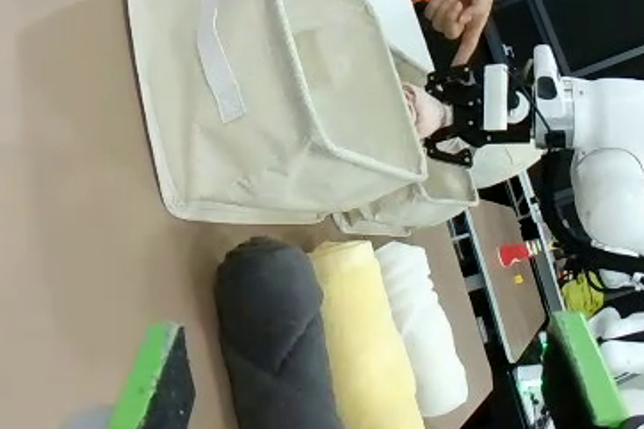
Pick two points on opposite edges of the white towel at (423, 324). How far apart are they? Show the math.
True size ≈ 21.1 cm
Opposite edges: (400, 243), (449, 412)
Apparent size = √((449 - 400)² + (412 - 243)²) = 176 px
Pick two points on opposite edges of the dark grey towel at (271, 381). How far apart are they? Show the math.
True size ≈ 7.5 cm
Opposite edges: (231, 392), (329, 366)
Apparent size = √((329 - 231)² + (392 - 366)²) = 101 px
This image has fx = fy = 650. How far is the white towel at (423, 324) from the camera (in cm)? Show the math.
Distance = focal length · true size / apparent size = 650 · 21.1 / 176 = 77.9 cm
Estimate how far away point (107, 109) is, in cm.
44.4
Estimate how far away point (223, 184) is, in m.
0.464
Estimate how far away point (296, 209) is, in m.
0.565
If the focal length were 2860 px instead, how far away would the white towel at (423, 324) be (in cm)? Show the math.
Distance = focal length · true size / apparent size = 2860 · 21.1 / 176 = 342.9 cm
